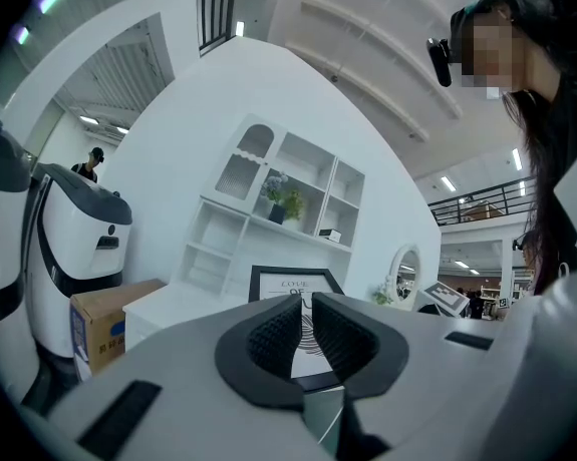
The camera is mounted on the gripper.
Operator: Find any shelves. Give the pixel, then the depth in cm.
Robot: (299, 236), 97.8 cm
